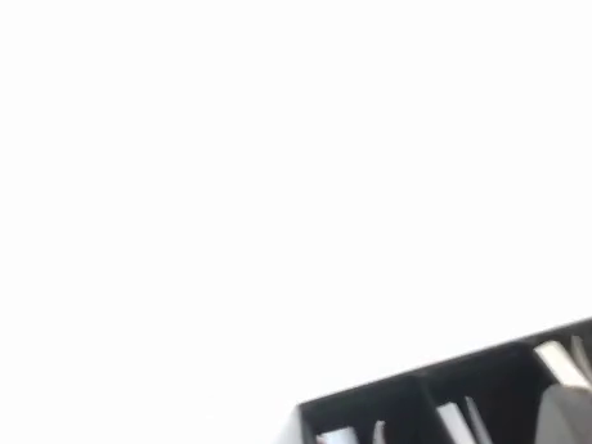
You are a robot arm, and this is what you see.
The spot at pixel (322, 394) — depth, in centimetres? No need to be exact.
The depth is 52 cm.
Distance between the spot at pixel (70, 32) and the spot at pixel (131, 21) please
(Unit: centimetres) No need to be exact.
Straight line: 3 cm.
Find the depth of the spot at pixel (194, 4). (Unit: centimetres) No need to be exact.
38 cm or so.
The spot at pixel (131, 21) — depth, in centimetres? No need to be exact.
The depth is 38 cm.
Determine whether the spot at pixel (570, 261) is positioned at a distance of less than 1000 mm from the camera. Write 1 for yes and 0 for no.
1
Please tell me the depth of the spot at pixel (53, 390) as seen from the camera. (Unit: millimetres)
455 mm, roughly.
